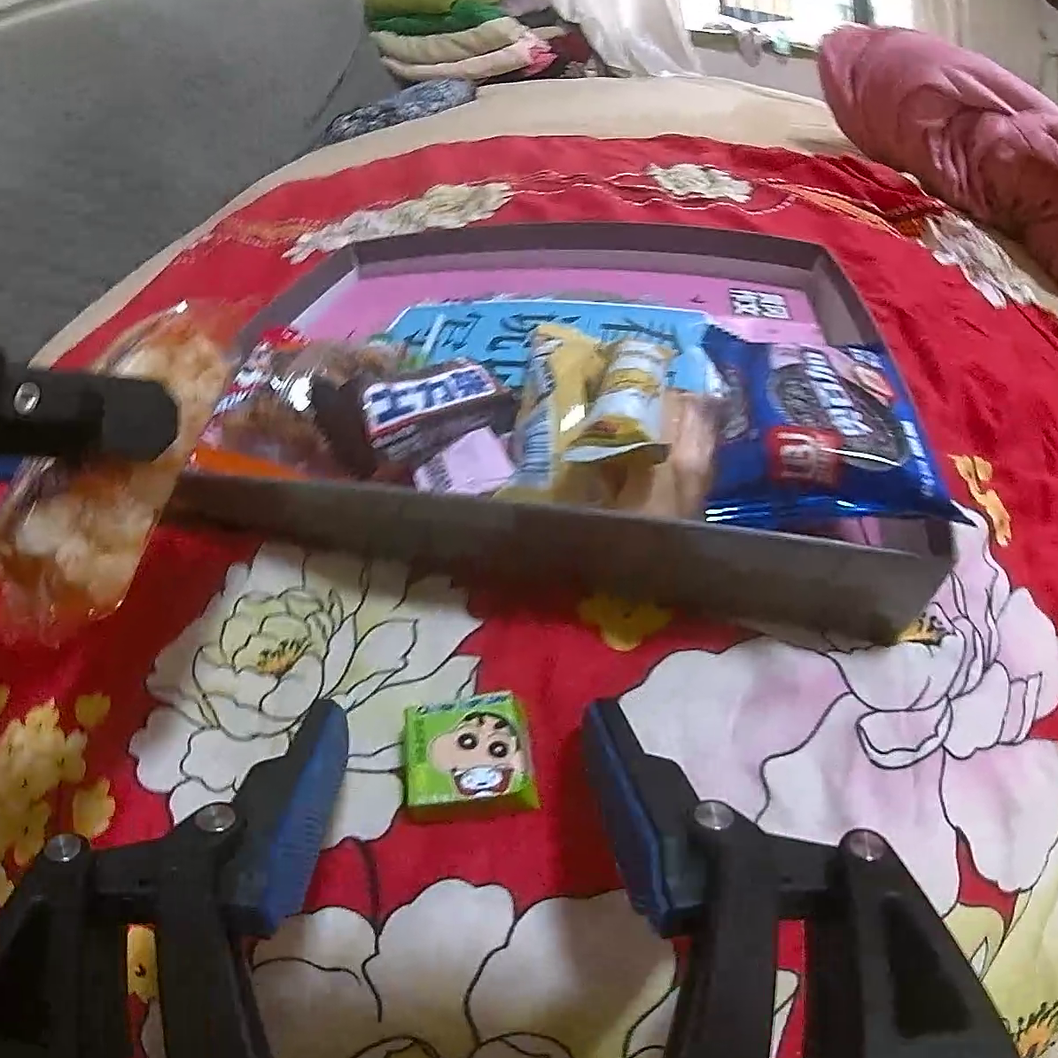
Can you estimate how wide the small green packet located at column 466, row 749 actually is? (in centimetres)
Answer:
To grasp the small green packet located at column 466, row 749, the gripper must open about 3.1 cm.
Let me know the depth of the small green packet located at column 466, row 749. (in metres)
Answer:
In this image, the depth of the small green packet located at column 466, row 749 is roughly 0.127 m.
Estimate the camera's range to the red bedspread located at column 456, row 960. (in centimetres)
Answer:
From the lens, the red bedspread located at column 456, row 960 is about 9.7 cm away.
